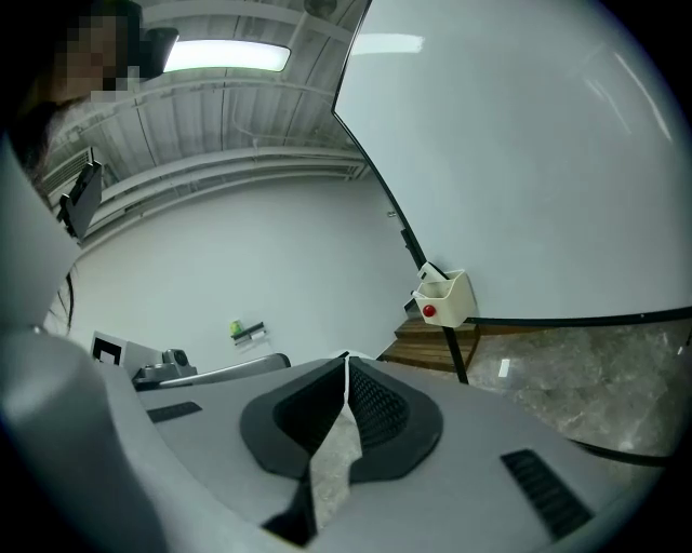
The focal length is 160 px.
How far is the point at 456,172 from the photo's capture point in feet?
0.843

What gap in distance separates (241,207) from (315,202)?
2.763 feet

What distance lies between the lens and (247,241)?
54.51 inches

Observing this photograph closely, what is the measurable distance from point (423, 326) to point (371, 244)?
3.945 ft

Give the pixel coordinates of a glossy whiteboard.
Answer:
(520, 162)

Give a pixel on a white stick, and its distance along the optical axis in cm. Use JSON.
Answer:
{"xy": [417, 294], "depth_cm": 41.9}

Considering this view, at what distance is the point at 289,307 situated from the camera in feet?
4.683

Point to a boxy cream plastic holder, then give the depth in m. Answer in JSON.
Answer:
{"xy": [446, 298], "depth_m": 0.326}

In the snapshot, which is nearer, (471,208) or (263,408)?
(263,408)

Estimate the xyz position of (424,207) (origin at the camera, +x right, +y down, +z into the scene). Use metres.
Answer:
(0.199, -0.176, 0.377)

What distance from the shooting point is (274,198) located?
64.02 inches

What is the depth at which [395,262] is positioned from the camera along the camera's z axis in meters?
2.246

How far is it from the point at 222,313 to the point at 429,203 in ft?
5.043

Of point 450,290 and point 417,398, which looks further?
point 450,290

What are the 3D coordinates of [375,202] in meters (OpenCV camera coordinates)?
(0.460, -1.168, 2.426)

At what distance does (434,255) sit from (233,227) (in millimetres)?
1673

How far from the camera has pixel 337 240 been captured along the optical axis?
6.168ft

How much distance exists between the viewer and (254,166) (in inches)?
51.72

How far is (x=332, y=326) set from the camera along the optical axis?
1574mm

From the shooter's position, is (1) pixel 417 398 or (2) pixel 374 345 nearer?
(1) pixel 417 398
